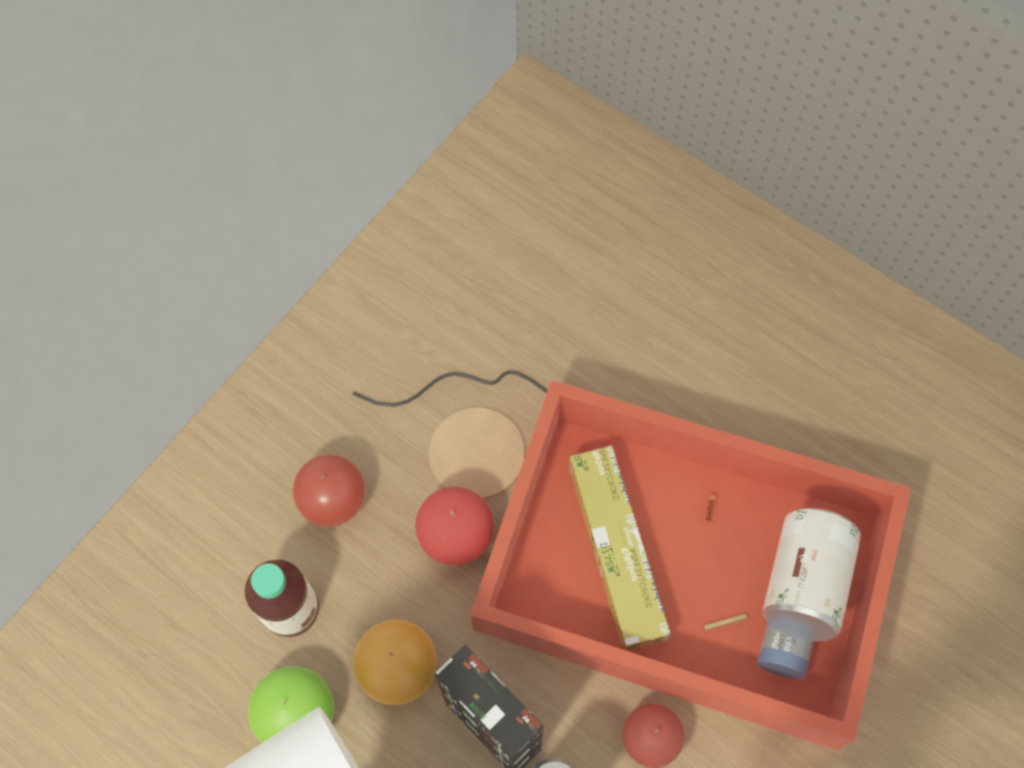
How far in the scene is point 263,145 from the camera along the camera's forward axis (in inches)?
101.92

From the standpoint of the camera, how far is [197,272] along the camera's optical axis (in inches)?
97.59

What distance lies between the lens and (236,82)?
2648mm

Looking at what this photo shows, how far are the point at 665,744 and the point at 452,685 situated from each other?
237 millimetres

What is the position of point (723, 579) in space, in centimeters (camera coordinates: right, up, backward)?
(22.0, -20.3, -131.3)

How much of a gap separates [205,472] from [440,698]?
1.159 feet

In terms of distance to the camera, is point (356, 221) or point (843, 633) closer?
point (843, 633)

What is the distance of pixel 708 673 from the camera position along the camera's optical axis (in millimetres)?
1277

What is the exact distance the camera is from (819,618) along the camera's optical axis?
117.2 cm

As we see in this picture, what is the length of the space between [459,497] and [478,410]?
13.8 cm

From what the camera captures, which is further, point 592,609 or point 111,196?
point 111,196

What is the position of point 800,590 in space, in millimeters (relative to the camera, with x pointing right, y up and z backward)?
(269, -193, -1181)

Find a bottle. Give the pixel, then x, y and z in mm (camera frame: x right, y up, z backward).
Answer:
(281,598), at (-220, -204, -1205)

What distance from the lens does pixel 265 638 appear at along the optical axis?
4.257ft

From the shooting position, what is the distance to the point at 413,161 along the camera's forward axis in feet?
8.434

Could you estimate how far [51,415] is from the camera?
236.7 cm

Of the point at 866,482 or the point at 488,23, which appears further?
the point at 488,23

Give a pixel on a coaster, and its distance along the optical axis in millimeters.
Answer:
(477, 451), 1368 millimeters

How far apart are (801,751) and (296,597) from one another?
1.704ft
